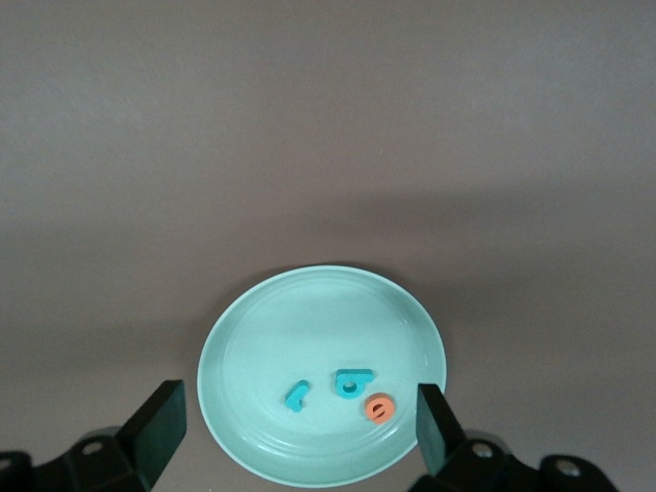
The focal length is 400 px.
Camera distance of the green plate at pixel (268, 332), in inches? About 12.8 inches from the camera.
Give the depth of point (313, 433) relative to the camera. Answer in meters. Roughly 0.351 meters from the viewpoint.
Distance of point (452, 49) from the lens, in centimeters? Approximately 28.7 centimeters.
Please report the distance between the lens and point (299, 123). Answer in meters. About 0.291 meters from the camera.
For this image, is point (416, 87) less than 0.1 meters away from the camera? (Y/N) N.
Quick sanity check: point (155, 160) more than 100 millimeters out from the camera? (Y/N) Y.
